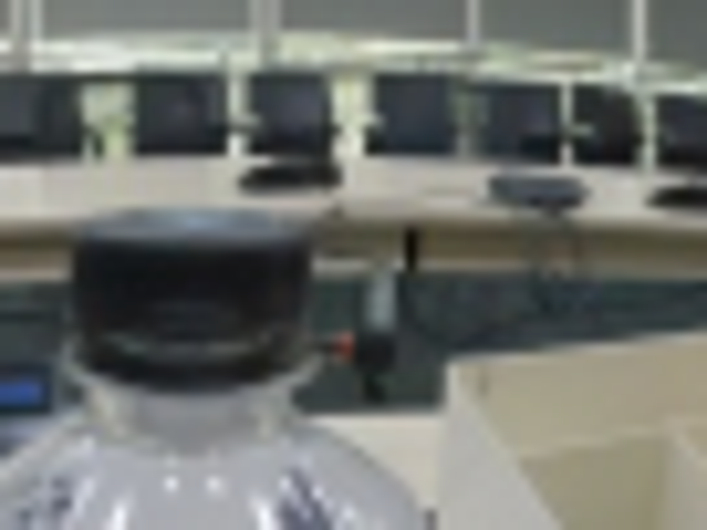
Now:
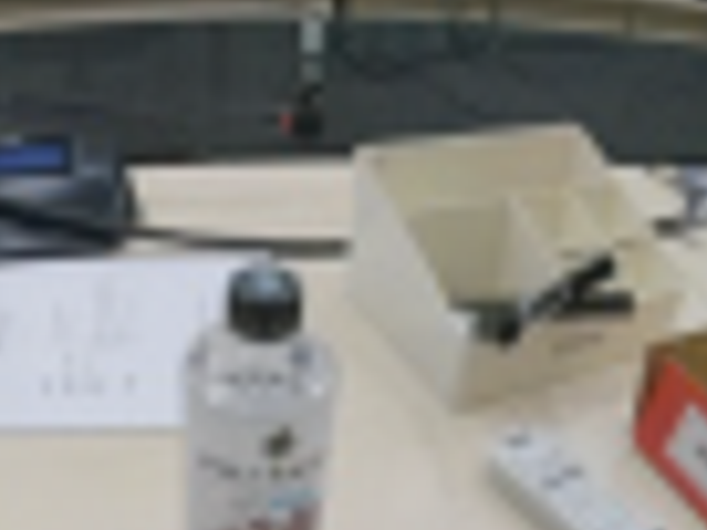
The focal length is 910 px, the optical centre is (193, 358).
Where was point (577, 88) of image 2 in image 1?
hidden
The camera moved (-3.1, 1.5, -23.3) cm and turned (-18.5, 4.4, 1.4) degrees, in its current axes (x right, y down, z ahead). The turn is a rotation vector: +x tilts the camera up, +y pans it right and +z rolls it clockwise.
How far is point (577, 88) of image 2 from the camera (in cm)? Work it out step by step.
In image 1: hidden, so can't triangulate
Estimated depth ~ 230.6 cm
